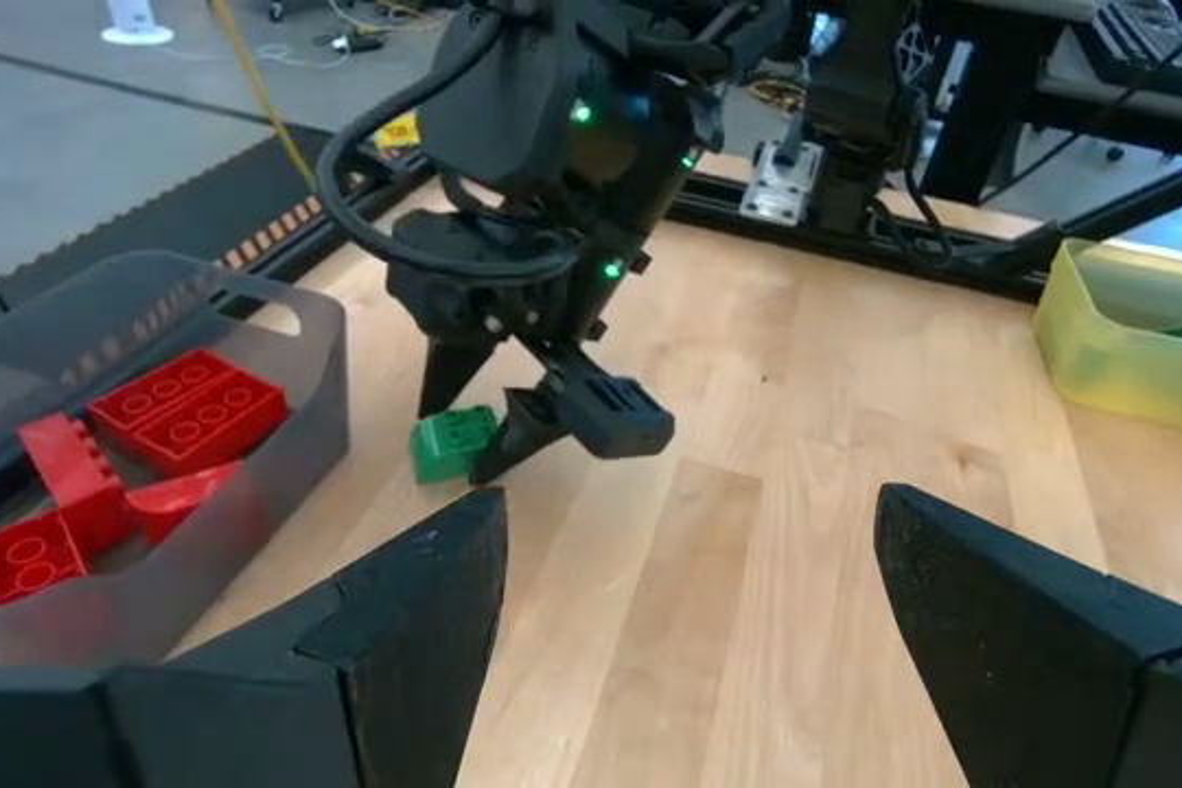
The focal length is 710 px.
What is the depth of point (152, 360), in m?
0.38
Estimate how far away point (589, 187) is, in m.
0.26
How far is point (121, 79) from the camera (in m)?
3.00
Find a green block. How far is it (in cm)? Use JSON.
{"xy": [452, 436], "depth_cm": 37.0}
